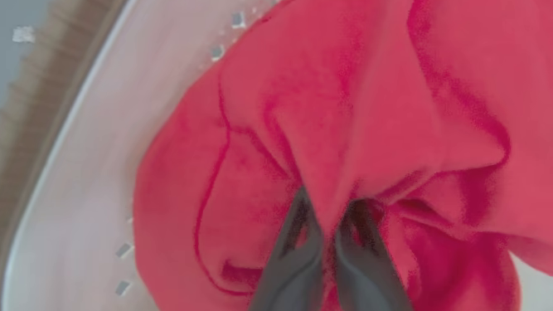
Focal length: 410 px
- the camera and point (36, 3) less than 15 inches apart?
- Yes
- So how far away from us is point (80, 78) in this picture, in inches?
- Roughly 4.4 inches
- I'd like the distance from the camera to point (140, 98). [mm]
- Roughly 129 millimetres
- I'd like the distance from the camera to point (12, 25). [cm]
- Roughly 27.8 centimetres
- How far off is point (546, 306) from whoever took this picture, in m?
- Roughly 0.186 metres
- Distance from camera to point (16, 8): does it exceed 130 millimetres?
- Yes
